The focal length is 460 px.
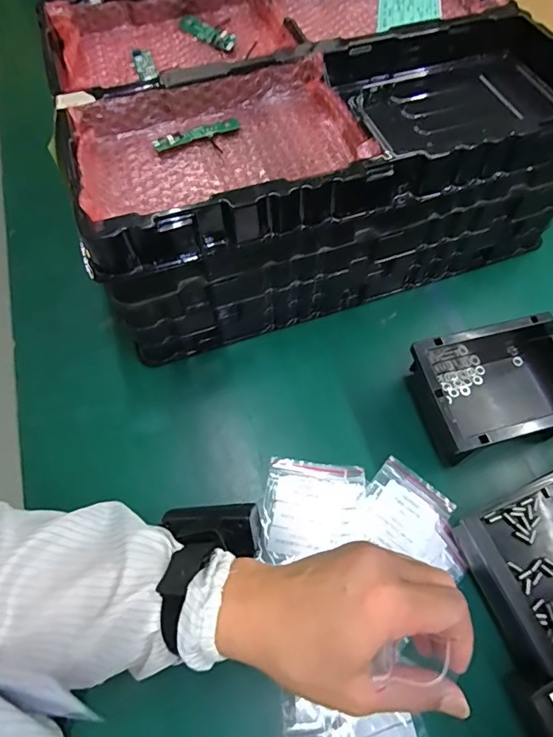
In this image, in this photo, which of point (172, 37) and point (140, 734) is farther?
point (172, 37)

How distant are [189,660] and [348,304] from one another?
1.127ft

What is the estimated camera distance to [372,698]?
269 mm

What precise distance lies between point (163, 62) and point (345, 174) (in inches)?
10.72

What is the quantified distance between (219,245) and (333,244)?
10.2cm

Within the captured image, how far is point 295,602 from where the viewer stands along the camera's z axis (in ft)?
0.915

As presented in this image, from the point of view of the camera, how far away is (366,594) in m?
0.267

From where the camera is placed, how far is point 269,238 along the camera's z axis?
35.3cm

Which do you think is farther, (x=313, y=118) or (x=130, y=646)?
(x=313, y=118)

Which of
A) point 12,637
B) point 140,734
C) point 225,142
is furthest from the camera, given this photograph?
point 225,142

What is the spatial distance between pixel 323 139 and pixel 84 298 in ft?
0.967

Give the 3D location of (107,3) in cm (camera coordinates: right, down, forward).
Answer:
(-17.7, -38.4, 47.0)

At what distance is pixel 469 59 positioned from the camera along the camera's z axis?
45.7 centimetres

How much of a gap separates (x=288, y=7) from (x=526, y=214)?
0.349 m

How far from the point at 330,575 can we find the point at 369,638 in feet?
0.124

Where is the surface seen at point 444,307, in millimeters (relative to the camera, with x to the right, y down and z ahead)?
(190, -69, 510)

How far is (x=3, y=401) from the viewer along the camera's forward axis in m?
2.075

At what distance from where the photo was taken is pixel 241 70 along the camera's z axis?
40.1 cm

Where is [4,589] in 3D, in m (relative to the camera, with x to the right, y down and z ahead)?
(-0.167, 0.134, 0.301)

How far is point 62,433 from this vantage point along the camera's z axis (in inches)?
17.66

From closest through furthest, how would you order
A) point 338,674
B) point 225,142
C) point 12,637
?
point 338,674 < point 12,637 < point 225,142

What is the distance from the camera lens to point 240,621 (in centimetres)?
28.2

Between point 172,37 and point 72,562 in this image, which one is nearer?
point 72,562
